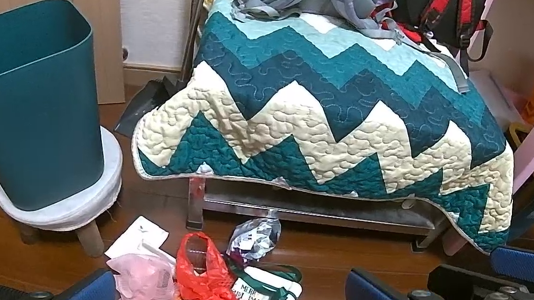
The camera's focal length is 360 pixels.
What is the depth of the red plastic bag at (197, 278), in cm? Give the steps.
Physical size ≈ 11.1 cm
Opposite edges: (175, 281), (232, 275)
Apparent size = √((232 − 175)² + (281 − 275)²) = 57 px
Distance from the camera = focal length × physical size / apparent size = 360 × 11.1 / 57 = 70.1 cm
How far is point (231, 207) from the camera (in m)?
0.739
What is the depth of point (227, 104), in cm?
51.1
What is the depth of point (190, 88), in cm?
50.1
